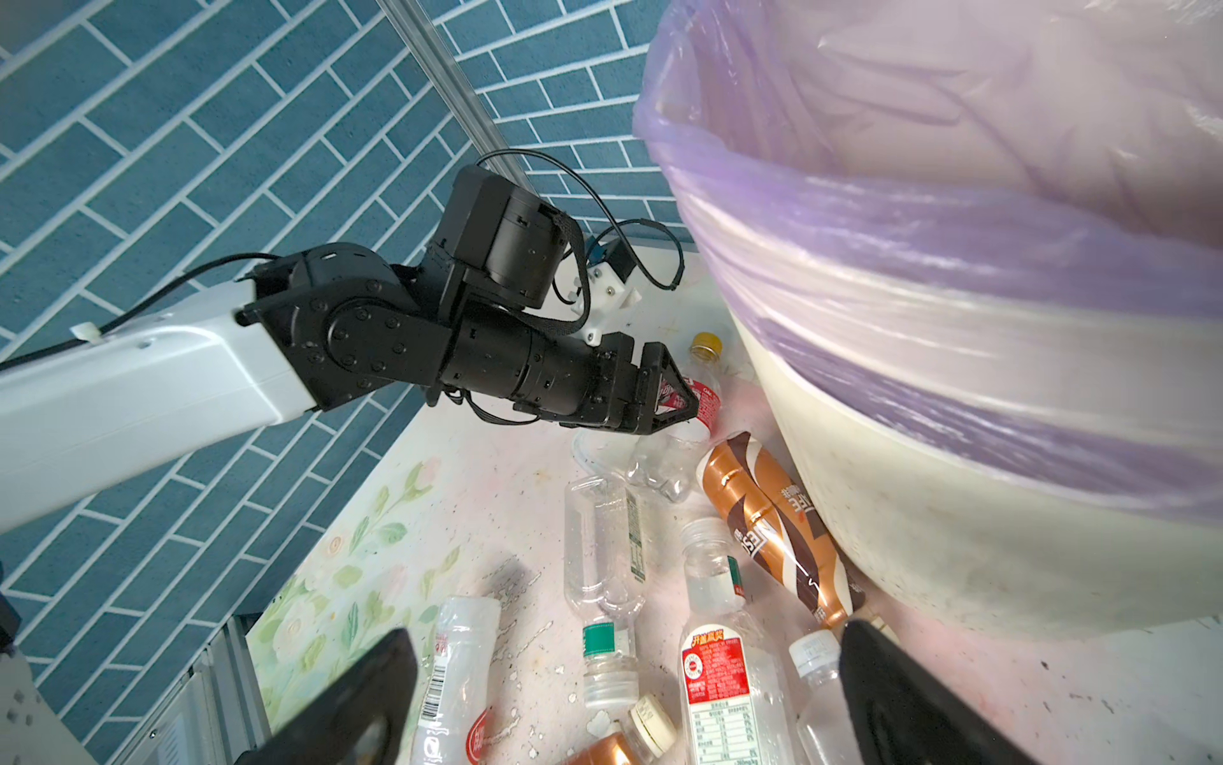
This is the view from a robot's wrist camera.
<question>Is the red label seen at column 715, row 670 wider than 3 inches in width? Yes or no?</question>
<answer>no</answer>
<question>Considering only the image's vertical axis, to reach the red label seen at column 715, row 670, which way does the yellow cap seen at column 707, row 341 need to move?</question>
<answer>down</answer>
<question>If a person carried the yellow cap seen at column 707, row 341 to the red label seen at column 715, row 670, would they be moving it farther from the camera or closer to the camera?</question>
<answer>closer</answer>
